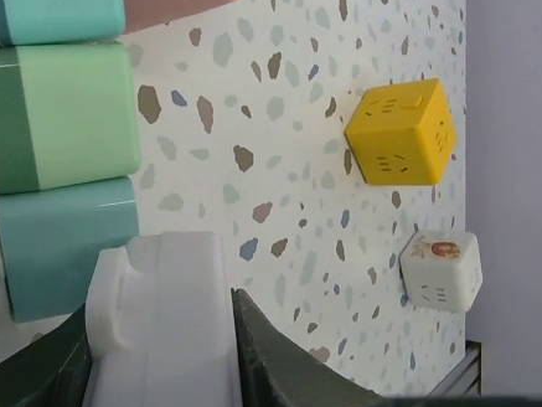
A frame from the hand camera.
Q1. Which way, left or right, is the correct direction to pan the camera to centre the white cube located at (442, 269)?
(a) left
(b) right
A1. b

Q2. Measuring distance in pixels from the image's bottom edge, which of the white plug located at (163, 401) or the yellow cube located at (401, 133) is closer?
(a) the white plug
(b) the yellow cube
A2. a

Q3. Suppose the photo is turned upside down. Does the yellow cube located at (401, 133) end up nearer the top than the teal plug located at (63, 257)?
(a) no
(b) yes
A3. a

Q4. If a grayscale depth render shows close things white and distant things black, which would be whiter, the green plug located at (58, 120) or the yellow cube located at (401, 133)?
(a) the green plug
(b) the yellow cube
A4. a

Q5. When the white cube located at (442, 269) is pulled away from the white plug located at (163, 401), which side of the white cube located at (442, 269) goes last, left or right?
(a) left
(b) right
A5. a

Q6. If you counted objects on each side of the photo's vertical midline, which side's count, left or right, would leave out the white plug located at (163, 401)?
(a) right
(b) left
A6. a

